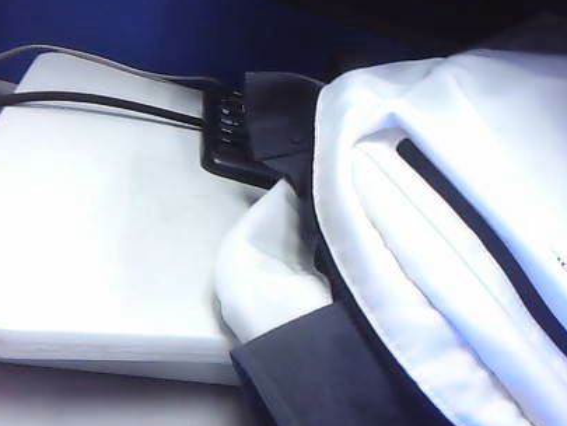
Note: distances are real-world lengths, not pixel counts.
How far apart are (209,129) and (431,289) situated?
1.016ft

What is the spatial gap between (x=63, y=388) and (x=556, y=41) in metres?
0.44

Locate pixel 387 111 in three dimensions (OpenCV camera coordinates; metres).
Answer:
(0.052, -0.051, 0.312)

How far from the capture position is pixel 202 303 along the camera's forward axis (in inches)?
13.62

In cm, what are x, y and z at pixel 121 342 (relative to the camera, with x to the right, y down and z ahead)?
(-7.6, 6.1, 31.0)

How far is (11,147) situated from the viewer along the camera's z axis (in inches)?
17.28

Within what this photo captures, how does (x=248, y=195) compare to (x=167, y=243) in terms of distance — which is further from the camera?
(x=248, y=195)

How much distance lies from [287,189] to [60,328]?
0.16 meters

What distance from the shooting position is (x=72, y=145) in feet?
1.55

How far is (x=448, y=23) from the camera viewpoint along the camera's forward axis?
1.948 ft

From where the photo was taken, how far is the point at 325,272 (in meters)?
0.33

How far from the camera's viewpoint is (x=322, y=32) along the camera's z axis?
27.13 inches

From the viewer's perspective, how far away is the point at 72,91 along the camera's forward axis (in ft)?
1.78

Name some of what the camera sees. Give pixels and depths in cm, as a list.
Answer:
- white slab (70,237): 36.5 cm
- black power strip (219,150): 51.3 cm
- backpack (560,209): 29.4 cm
- gray clothes (357,419): 27.2 cm

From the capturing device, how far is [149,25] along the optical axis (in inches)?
26.55

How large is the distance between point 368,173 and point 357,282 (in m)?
0.06

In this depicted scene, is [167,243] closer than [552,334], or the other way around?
[552,334]
